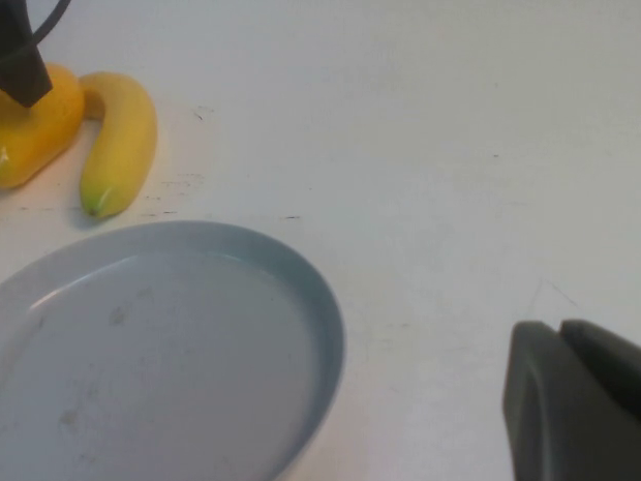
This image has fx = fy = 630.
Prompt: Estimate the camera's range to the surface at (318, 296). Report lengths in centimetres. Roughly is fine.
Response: 29 cm

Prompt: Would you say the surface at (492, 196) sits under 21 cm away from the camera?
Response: No

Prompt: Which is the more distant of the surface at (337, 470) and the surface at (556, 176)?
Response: The surface at (556, 176)

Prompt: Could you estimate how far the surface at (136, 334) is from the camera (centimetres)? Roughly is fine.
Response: 29 cm

